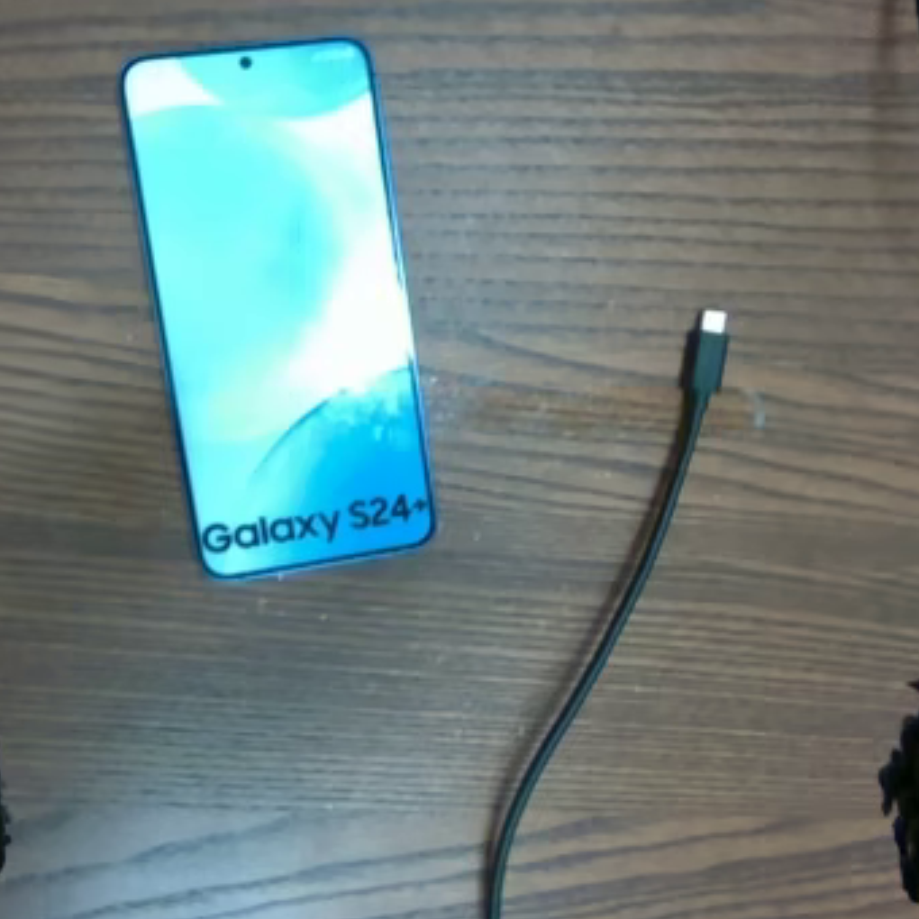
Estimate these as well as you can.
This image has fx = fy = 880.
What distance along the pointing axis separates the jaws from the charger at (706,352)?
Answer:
About 20.3 centimeters along the axis.
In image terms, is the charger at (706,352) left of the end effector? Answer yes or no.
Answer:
No.
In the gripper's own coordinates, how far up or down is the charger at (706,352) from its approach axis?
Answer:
It's 2.9 centimeters down in the gripper's frame.
